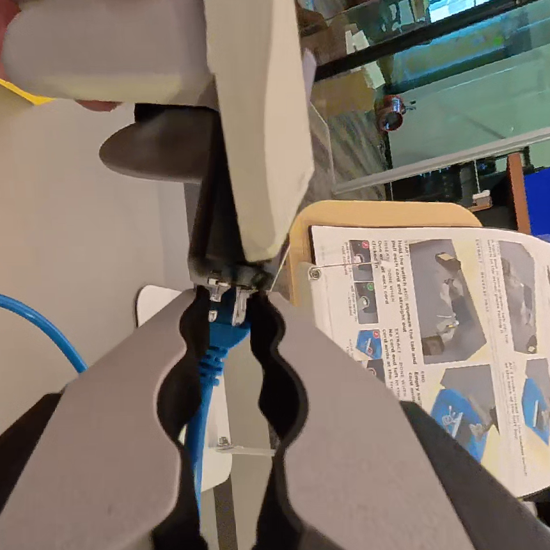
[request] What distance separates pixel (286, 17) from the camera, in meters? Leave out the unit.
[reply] 0.099
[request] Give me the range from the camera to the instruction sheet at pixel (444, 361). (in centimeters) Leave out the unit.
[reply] 53.0
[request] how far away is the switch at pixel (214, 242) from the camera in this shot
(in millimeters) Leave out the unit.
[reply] 115
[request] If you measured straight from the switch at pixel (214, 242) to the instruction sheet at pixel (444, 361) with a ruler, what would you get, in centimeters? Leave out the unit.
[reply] 46.3
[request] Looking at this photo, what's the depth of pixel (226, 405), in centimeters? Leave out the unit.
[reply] 62.9
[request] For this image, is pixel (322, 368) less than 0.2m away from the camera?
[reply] yes
